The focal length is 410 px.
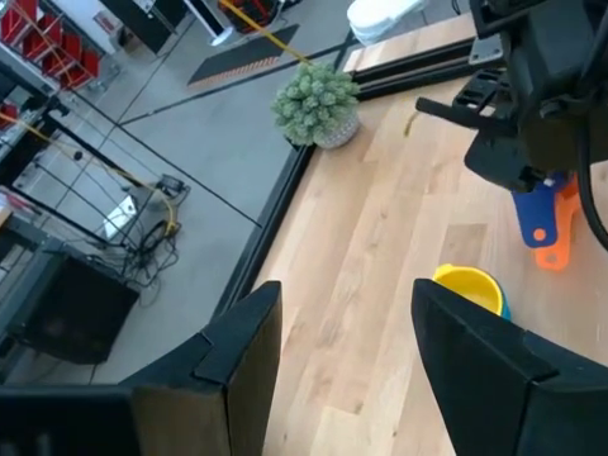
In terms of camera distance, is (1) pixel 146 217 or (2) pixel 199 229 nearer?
(2) pixel 199 229

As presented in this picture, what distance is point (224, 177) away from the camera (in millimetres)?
2766

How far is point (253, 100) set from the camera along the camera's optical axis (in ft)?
10.474

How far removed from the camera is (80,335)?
91.29 inches

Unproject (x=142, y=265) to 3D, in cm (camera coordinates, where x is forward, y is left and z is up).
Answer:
(277.0, 108.4, -25.1)

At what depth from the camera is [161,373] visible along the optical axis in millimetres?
61

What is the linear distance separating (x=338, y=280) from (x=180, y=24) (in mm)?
6272

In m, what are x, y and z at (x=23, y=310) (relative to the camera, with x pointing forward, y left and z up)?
(2.204, 1.502, -0.445)

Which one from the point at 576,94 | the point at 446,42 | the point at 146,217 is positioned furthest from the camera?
the point at 146,217

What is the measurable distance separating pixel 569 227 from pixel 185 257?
237.3cm

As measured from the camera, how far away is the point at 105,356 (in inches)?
95.15

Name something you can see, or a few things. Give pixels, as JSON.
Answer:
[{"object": "orange measuring cup", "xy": [563, 237]}]

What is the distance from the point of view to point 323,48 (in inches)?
117.56

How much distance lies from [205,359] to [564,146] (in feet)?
0.765

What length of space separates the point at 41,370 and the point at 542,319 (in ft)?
9.967

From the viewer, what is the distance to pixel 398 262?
530 mm

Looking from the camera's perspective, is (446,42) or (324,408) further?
(446,42)

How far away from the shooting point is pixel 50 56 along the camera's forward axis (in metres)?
5.864
